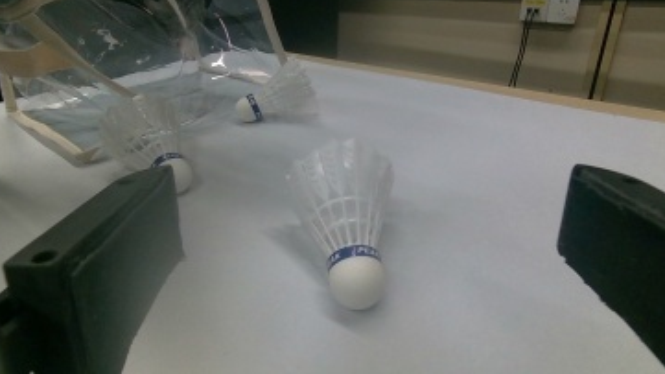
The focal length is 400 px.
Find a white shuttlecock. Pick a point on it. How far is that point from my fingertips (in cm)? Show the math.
Where the fingertips would meet: at (364, 175), depth ≈ 11.2 cm
White shuttlecock: at (349, 216), depth ≈ 19.4 cm
Ahead = object depth − fingertip depth = 19.4 − 11.2 = 8.2 cm
Right of the fingertips ≈ -0.1 cm
Down from the fingertips ≈ 2.5 cm
Distance = √(ahead² + right² + down²) = √(8.2² + (-0.1)² + 2.5²) = 8.6 cm
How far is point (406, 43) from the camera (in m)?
1.753
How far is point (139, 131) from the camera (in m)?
0.287
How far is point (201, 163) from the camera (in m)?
0.327
